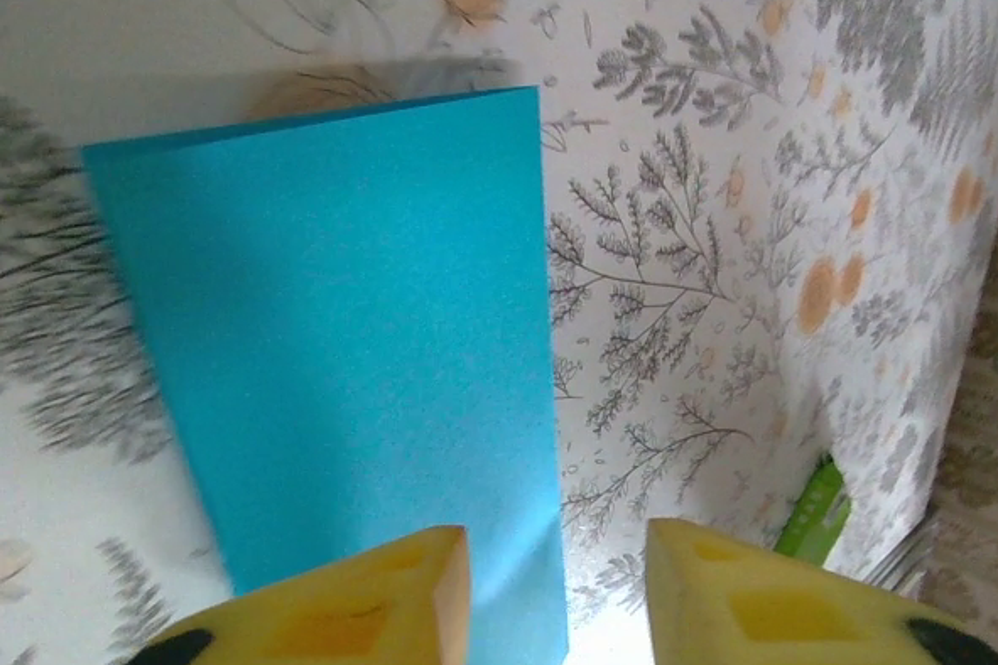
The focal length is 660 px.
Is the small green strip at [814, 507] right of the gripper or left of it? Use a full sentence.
The small green strip at [814, 507] lies to the gripper's right.

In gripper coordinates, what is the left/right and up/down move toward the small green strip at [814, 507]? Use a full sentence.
The in-plane displacement from the gripper axis to the small green strip at [814, 507] amounts to 15.1 centimeters to the right and 19.0 centimeters down.

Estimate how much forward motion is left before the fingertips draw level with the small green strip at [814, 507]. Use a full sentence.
Along where the gripper points, the separation between its tips and the small green strip at [814, 507] is 21.9 centimeters.

